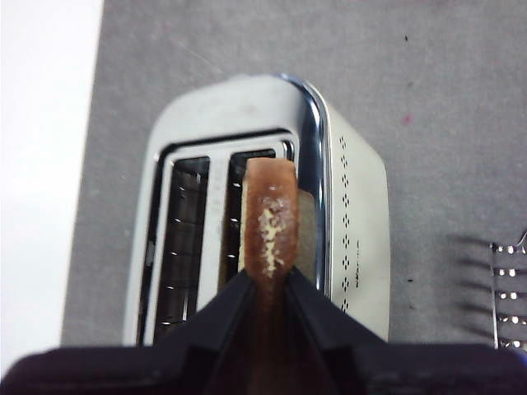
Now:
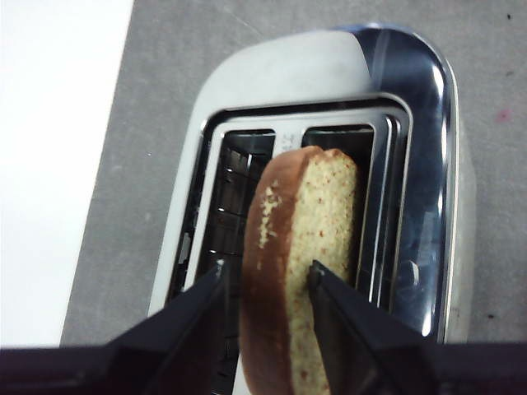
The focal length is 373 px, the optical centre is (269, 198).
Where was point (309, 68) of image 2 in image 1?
[230, 108]
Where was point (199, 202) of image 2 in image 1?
[158, 216]
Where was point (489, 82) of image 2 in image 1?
[395, 94]
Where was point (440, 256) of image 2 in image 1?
[322, 236]
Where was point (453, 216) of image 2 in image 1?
[331, 209]
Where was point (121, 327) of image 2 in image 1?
[113, 334]
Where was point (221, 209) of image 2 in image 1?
[179, 220]
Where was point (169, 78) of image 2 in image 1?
[135, 107]
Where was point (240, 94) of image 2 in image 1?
[182, 129]
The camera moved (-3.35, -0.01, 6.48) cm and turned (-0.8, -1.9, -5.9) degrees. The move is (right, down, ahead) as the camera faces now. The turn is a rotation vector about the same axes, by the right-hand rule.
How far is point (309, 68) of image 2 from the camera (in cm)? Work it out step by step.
In image 1: (230, 108)
Lens distortion: small
Without the rotation = (230, 108) rotated by (0.8, 1.9, 5.9) degrees = (252, 100)
Disparity in x = 252 - 309 = -57 px
Pixels from centre = 252 - 269 = -17 px
Depth = (focal length × move right - pixels from centre × move ahead) / disparity = (373 × (-3.35) - (-17) × 6.48) / (-57) = (-1249.55 - (-110.16)) / (-57) = -1139.39 / (-57) = 20.0 cm
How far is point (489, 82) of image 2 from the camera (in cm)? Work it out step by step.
In image 1: (395, 94)
Lens distortion: small
Without the rotation = (395, 94) rotated by (0.8, 1.9, 5.9) degrees = (420, 101)
Disparity in x = 420 - 489 = -69 px
Pixels from centre = 420 - 269 = 151 px
Depth = (focal length × move right - pixels from centre × move ahead) / disparity = (373 × (-3.35) - 151 × 6.48) / (-69) = (-1249.55 - 978.48) / (-69) = -2228.03 / (-69) = 32.3 cm
